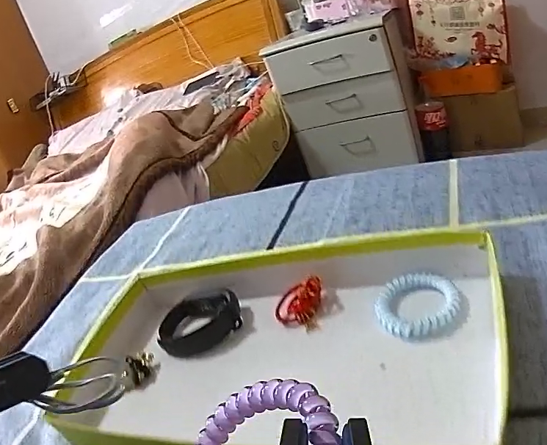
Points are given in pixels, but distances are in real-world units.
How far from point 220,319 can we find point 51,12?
8.324 ft

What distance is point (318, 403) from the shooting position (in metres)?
0.120

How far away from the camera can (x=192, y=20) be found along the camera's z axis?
5.929 feet

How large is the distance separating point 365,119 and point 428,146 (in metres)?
0.278

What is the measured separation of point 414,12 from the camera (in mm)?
1436

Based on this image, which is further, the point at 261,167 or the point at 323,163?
the point at 323,163

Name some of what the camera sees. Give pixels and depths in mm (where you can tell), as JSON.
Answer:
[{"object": "purple coil hair tie", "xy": [247, 409]}, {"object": "shallow yellow-green tray", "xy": [500, 342], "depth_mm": 187}]

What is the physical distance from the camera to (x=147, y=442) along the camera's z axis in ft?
0.691

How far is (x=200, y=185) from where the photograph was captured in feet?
3.540

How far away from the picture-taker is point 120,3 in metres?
1.964

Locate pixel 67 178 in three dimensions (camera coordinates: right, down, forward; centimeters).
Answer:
(-76.0, -19.4, 156.1)

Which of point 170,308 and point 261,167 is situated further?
point 261,167

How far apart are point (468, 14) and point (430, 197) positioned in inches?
52.48

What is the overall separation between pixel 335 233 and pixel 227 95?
1.334 metres

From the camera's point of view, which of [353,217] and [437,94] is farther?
[437,94]

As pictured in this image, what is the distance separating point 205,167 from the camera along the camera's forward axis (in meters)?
1.148

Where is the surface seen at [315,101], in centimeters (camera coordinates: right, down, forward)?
(12.6, -39.2, 141.7)

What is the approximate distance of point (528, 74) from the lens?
4.917ft
